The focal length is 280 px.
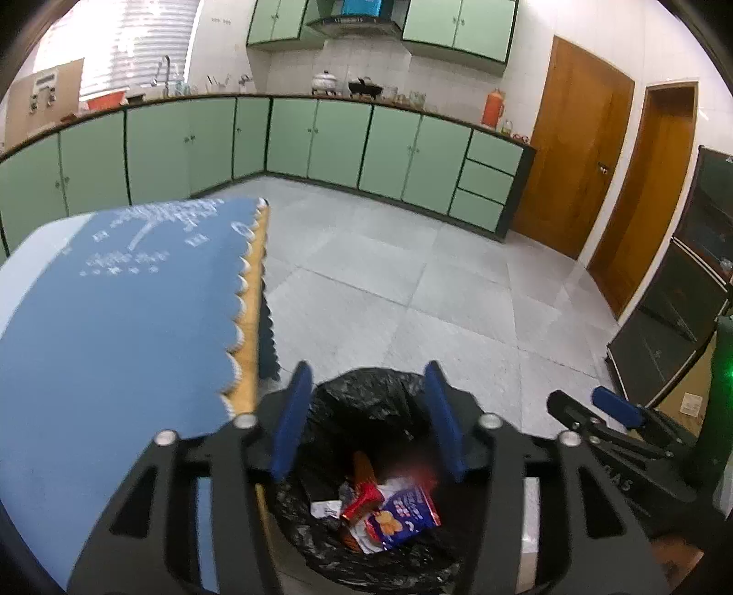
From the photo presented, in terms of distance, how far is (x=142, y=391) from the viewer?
0.131 meters

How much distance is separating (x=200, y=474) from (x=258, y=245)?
29.6 centimetres

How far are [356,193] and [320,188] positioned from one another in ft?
1.032

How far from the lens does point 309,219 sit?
5.366 feet

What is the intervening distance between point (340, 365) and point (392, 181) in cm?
165.4

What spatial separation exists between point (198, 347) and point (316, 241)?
1.304 meters

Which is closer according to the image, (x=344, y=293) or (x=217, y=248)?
(x=217, y=248)

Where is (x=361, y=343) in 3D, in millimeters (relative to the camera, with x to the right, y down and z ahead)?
(-26, 137, 923)

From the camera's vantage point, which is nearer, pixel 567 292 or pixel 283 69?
pixel 567 292

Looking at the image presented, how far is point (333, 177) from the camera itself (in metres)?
2.155

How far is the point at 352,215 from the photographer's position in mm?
1800

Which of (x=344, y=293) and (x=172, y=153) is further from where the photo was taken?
(x=172, y=153)

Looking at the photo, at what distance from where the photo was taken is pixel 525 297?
1378mm

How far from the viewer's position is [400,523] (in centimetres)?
35.9

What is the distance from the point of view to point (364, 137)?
1.888 m

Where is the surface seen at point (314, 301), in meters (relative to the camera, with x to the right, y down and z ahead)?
(-0.208, 0.000, 1.047)

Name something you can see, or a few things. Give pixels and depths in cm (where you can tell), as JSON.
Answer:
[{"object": "small white scrap", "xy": [326, 508], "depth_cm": 35.2}, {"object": "blue snack packet", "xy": [406, 515], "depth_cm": 37.2}, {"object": "blue scalloped cloth", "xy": [115, 321]}, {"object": "red wrapper", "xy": [362, 501], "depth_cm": 36.7}, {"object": "black liner", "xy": [367, 394], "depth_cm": 39.4}]

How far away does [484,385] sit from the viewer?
0.859 m
